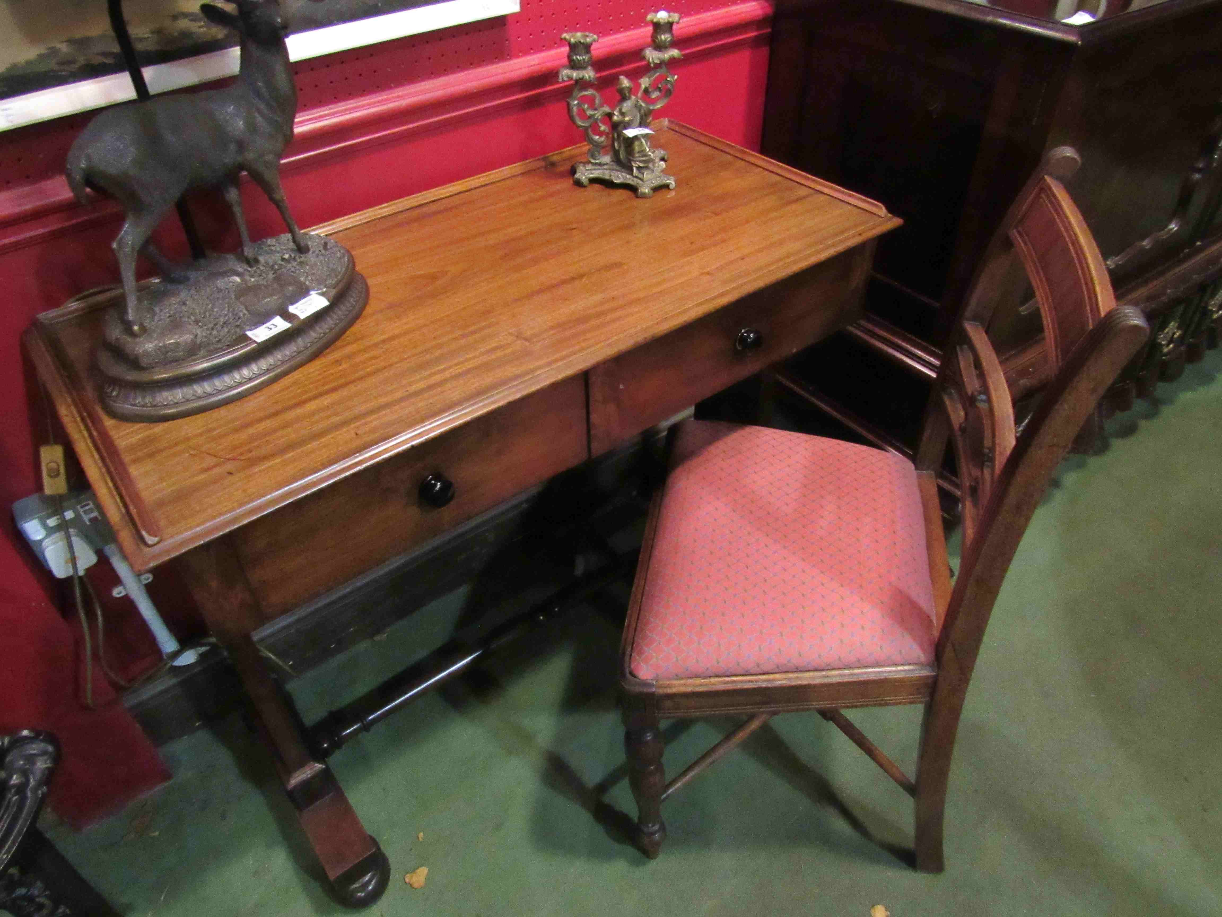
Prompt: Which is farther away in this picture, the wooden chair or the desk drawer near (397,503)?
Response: wooden chair

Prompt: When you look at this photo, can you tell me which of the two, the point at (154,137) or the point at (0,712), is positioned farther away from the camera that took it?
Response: point at (0,712)

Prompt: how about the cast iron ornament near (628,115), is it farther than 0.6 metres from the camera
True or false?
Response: True.

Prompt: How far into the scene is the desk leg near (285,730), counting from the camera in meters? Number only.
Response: 1.24

